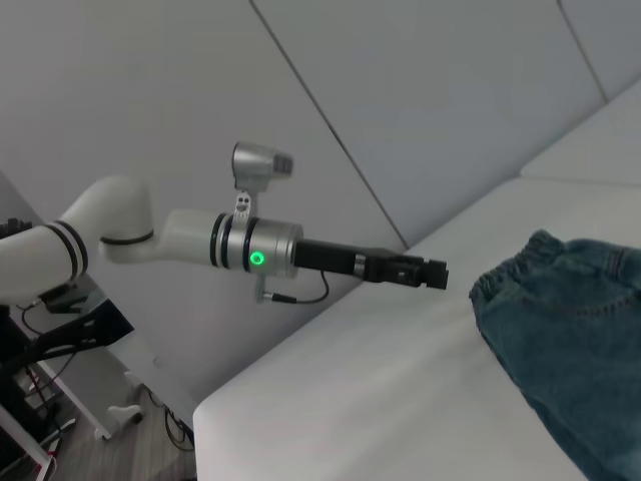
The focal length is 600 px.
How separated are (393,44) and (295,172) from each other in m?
0.224

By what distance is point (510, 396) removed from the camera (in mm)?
510

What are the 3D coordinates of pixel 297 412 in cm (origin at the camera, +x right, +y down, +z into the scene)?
(-3.3, 19.2, 68.5)

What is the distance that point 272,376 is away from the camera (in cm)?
80.4

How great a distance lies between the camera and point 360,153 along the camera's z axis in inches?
34.65

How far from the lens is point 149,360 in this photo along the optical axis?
1.644m

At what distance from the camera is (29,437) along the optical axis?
332.6 cm

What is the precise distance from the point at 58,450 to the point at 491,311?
3.420 meters

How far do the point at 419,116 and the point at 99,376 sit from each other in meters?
2.720

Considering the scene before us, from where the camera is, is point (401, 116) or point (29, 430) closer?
point (401, 116)

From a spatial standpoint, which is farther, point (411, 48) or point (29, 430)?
point (29, 430)

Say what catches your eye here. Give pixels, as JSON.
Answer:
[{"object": "waist", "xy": [506, 282]}]

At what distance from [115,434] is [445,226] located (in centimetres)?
265.2

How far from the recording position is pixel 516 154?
0.943 meters

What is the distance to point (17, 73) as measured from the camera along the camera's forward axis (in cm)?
74.2

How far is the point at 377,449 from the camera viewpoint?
550mm

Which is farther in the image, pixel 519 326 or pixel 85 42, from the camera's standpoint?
pixel 85 42

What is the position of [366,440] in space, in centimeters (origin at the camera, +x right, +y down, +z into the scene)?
(3.6, 18.6, 57.0)
